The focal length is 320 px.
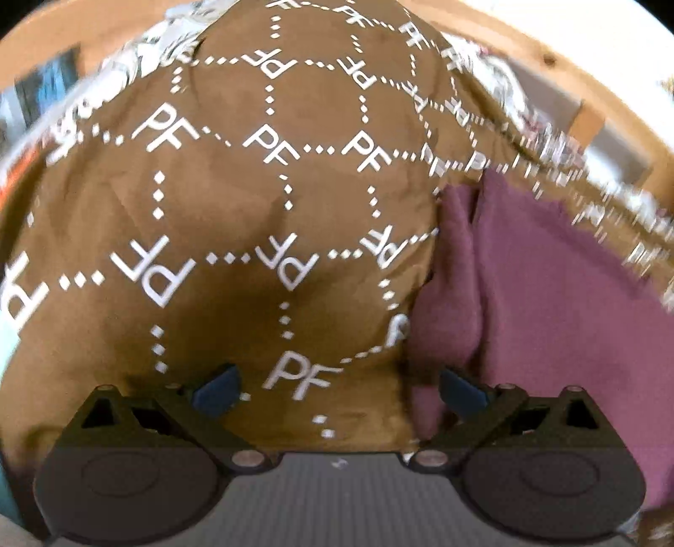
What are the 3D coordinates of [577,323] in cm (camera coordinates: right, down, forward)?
(21.6, 2.9, 22.3)

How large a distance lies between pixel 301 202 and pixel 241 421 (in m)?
0.12

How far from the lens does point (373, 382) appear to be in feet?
0.57

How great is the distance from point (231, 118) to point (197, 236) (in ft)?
0.27

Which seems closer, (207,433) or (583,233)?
(207,433)

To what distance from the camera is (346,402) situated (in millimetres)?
161

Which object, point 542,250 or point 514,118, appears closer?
point 542,250

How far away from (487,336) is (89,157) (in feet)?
0.78

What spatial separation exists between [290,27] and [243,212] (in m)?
0.17

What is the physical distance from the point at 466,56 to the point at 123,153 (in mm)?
408

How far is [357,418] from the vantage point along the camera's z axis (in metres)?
0.16

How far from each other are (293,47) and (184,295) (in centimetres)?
19.3

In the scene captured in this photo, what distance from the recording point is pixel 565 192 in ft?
0.92

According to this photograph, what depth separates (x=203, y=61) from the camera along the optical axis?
150 mm

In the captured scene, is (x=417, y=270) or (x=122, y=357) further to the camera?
(x=417, y=270)

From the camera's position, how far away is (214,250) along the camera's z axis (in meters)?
0.13

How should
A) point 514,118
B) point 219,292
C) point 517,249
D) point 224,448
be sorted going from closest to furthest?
point 224,448
point 219,292
point 517,249
point 514,118

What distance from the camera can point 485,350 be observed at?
0.553 ft

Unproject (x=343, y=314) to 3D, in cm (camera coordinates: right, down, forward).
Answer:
(0.2, 1.3, 18.1)

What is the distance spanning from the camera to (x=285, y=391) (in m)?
0.15

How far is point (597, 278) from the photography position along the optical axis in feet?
0.79

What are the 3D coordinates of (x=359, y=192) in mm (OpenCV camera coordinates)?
(13, -67, 204)

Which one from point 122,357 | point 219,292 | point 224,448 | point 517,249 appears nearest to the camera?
point 224,448
